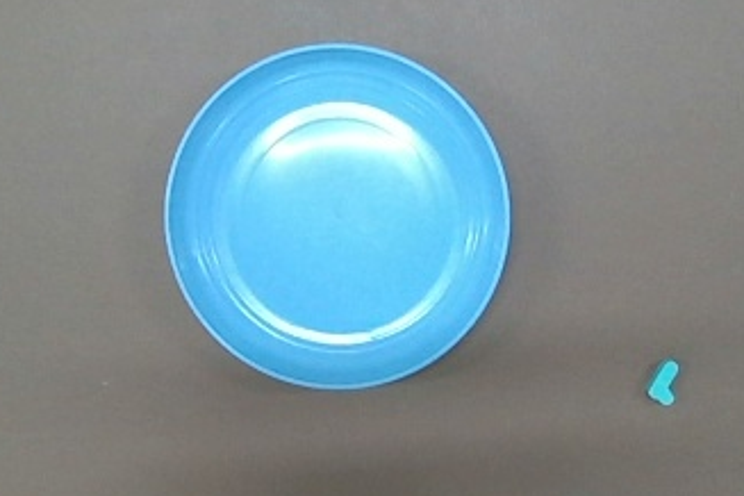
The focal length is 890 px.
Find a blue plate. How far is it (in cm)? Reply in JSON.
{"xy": [337, 183], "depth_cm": 52.2}
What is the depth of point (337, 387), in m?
0.519
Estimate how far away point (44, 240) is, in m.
0.535
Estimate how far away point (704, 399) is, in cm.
53.7
